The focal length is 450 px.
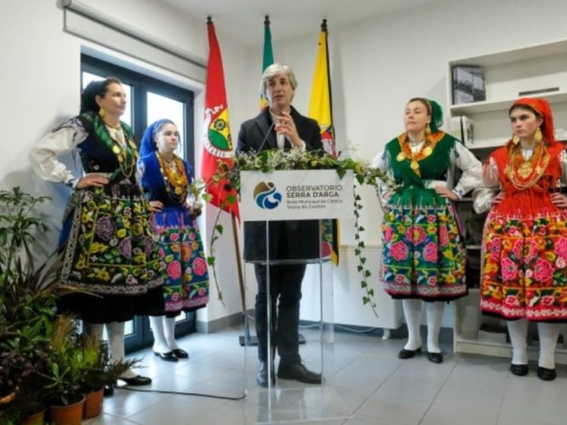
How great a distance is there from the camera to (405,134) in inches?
115

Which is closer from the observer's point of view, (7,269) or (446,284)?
(7,269)

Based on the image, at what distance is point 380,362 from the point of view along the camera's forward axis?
8.99 ft

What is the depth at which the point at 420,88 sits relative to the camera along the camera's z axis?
3.42 metres

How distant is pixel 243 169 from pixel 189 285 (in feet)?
4.20

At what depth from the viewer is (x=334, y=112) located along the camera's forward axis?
3.75m

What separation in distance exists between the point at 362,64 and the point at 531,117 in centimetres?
151

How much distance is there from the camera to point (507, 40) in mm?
3171

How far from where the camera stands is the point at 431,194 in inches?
108

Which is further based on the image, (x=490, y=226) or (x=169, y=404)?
(x=490, y=226)

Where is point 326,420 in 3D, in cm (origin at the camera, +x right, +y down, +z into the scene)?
(18, 86, 189)

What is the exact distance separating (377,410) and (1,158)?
2.12 metres

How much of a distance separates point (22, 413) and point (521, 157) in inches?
106

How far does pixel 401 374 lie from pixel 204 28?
9.39 feet

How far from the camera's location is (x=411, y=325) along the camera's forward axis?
9.48ft

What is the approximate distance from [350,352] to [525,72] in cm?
220

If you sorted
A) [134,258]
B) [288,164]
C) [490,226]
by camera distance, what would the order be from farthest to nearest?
1. [490,226]
2. [134,258]
3. [288,164]

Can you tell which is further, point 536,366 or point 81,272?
point 536,366

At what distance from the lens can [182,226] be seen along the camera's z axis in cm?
279

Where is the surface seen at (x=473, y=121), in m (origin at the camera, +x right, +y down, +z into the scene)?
(1.34, -0.64, 3.24)

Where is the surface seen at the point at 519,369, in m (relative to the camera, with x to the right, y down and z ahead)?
(1.28, 0.85, 2.51)

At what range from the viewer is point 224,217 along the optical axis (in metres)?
3.73

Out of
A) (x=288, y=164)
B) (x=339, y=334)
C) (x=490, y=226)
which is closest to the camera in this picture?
(x=288, y=164)
